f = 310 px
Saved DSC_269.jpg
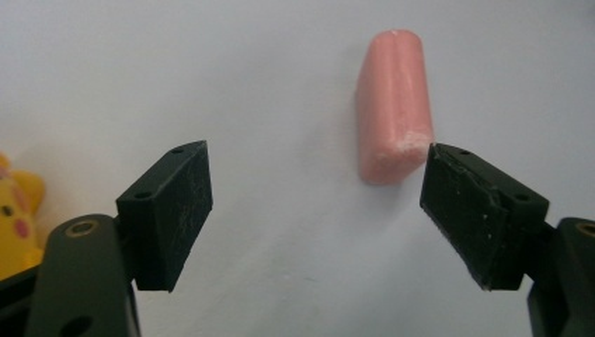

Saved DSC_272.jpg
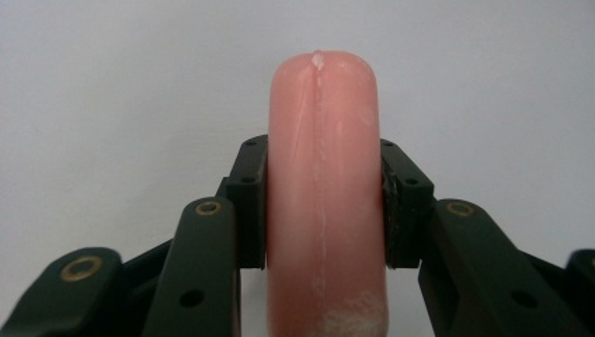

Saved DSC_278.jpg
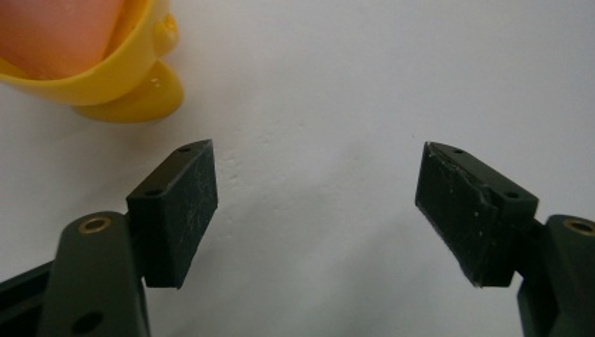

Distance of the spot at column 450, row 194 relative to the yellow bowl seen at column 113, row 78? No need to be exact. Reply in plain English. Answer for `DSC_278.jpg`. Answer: I get 11 cm.
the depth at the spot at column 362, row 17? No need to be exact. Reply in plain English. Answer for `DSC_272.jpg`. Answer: Roughly 16 cm from the viewpoint.
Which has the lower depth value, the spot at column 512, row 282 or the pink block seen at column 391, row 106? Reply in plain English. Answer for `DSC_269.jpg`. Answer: I'd say the spot at column 512, row 282.
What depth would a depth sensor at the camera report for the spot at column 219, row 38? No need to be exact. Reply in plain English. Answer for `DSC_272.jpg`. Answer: Around 16 cm.
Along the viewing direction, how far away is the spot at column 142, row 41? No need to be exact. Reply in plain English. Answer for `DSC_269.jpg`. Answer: I'd estimate 24 cm.
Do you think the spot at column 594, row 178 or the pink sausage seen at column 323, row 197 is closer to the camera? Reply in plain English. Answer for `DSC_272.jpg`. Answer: The pink sausage seen at column 323, row 197 is nearer the lens.
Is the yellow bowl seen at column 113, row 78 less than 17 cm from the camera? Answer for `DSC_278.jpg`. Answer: Yes
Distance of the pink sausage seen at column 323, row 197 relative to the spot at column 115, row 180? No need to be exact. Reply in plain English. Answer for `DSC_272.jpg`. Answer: approx 12 cm
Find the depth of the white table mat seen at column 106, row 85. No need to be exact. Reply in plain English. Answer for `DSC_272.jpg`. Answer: I'd estimate 15 cm.
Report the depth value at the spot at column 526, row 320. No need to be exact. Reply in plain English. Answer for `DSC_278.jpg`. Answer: About 7 cm from the camera.
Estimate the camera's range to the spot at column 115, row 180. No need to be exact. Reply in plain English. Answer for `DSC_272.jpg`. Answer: Estimated at 14 cm.
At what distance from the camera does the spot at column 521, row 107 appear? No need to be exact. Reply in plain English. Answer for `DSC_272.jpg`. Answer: Roughly 16 cm.
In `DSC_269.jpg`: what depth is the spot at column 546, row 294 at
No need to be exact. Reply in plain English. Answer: I'd say 7 cm.
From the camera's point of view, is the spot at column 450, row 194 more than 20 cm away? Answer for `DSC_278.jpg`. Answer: No
